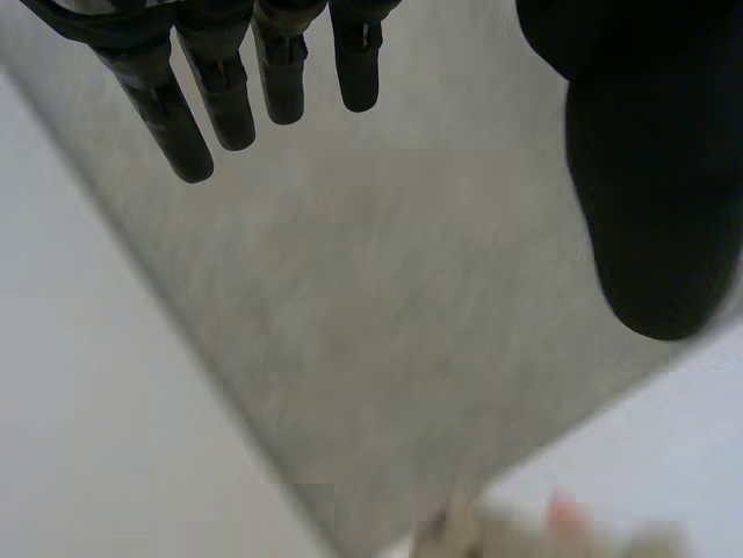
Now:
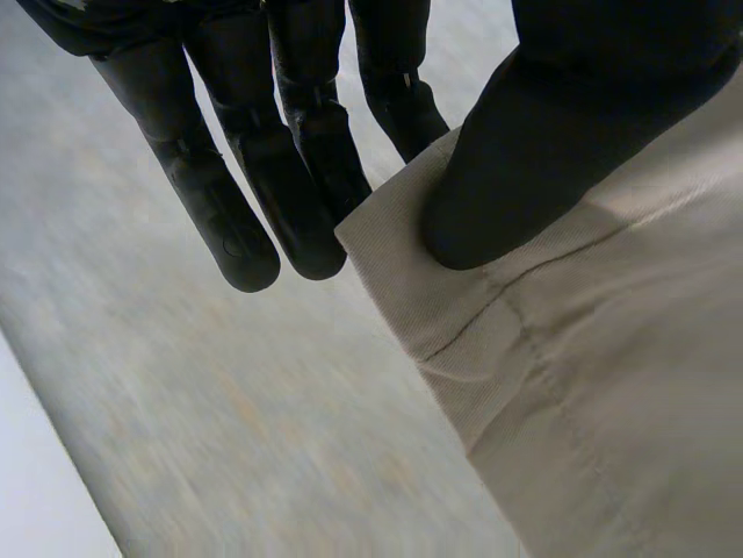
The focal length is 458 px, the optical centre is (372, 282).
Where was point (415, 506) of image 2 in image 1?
[385, 233]
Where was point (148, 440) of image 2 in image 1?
[136, 144]
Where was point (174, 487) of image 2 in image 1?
[164, 191]
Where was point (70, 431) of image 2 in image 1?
[52, 125]
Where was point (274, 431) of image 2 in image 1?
[264, 154]
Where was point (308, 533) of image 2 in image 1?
[288, 244]
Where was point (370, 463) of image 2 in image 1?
[352, 193]
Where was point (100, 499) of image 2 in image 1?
[90, 193]
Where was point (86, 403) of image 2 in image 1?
[68, 100]
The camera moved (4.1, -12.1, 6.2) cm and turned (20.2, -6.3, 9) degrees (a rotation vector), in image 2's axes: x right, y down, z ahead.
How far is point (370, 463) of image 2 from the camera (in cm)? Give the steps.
In image 1: (352, 193)
Lens distortion: small
Corrected for the turn = (352, 193) rotated by (-20.2, 6.3, -9) degrees = (402, 356)
Disparity in y = 356 - 463 = -107 px
Pixels from centre = 356 - 282 = 74 px
Depth = (focal length * move down - pixels from centre * move ahead) / disparity = (458 * (-12.1) - 74 * 6.2) / (-107) = (-5541.8 - 458.8) / (-107) = -6000.6 / (-107) = 56.1 cm
